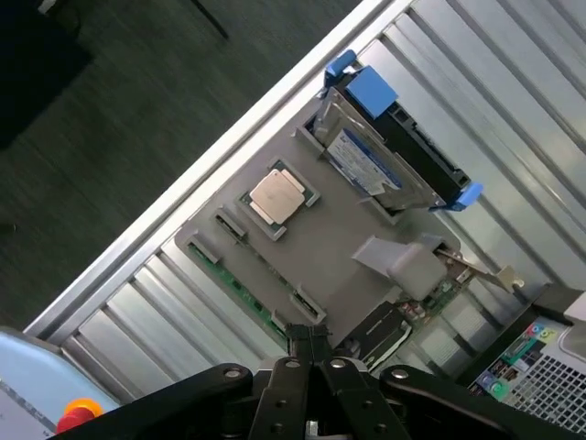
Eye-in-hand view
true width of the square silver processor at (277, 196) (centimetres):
5.0
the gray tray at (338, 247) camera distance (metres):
0.366
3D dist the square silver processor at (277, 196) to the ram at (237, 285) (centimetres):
9.5
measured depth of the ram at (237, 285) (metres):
0.352
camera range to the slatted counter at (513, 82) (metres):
0.378
